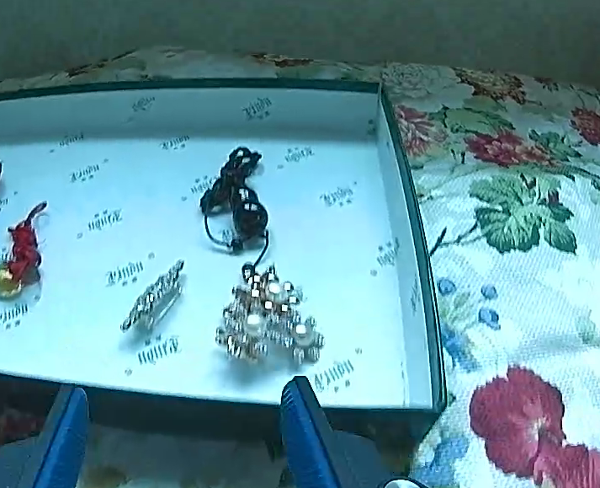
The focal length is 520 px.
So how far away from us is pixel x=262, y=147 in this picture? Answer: 0.309 meters
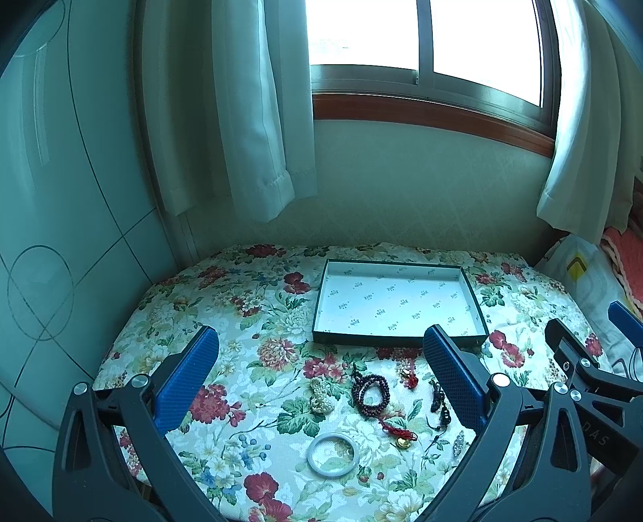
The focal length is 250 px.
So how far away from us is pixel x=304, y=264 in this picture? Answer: 0.644 meters
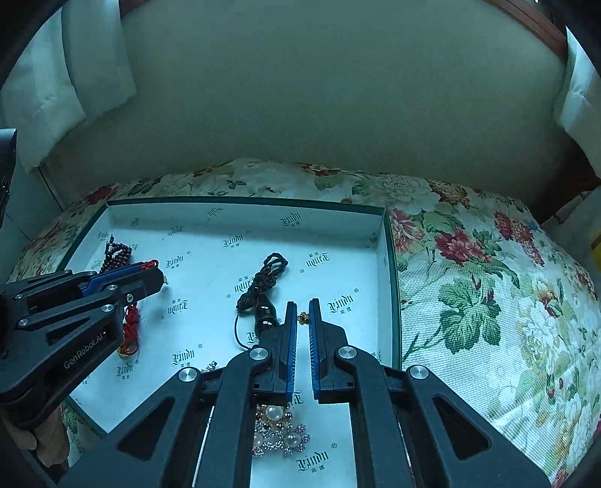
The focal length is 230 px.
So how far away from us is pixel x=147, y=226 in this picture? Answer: 0.222 meters
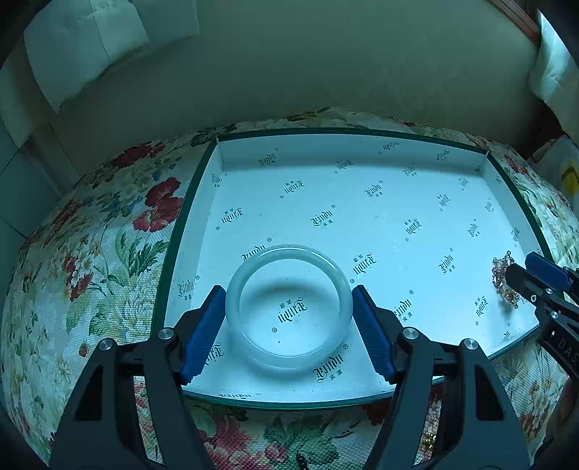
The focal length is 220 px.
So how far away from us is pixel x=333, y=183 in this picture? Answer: 0.195 meters
